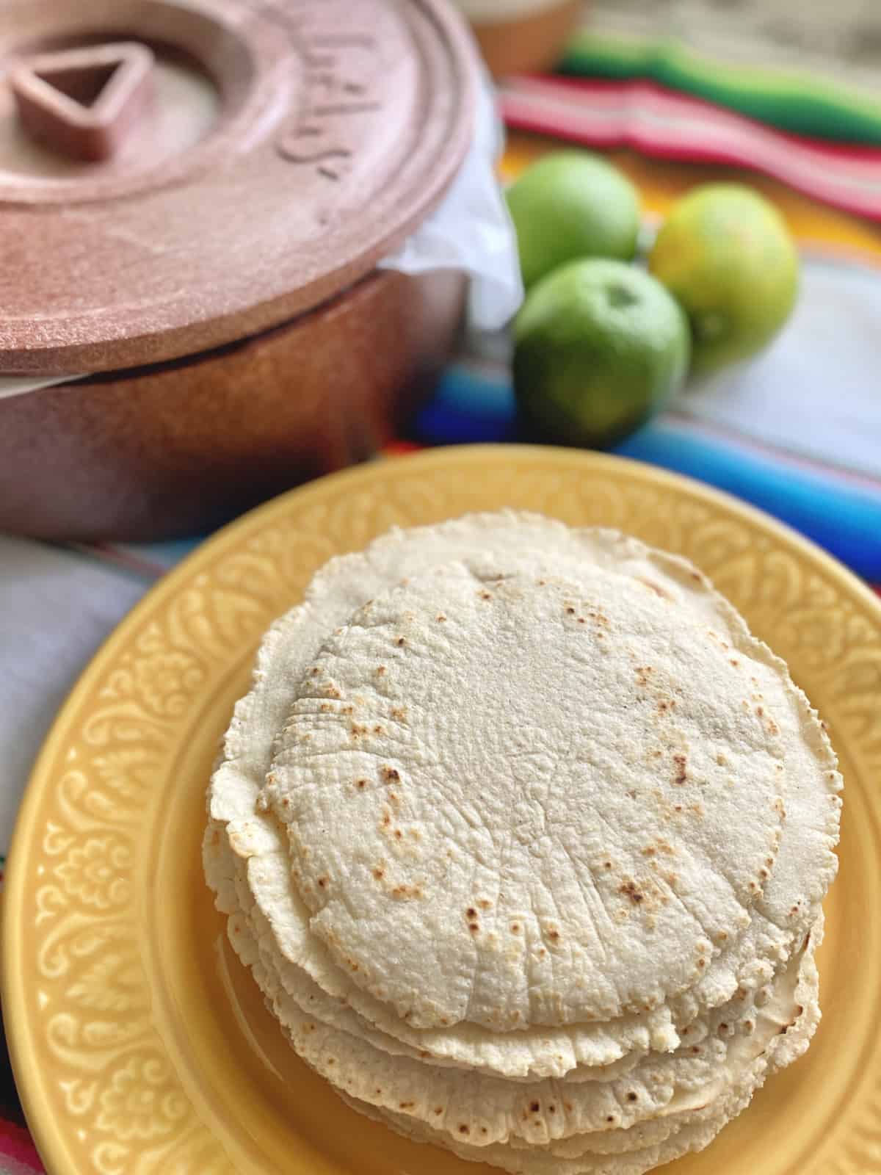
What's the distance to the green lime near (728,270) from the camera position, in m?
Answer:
0.473 metres
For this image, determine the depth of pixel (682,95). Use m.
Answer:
0.567 metres
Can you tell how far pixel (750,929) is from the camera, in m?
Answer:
0.352 metres
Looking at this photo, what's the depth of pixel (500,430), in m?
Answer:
0.481 metres
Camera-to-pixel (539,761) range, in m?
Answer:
0.360 metres
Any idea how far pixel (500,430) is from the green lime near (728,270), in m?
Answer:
0.078 metres
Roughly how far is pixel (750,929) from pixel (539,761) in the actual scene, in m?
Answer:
0.056 metres
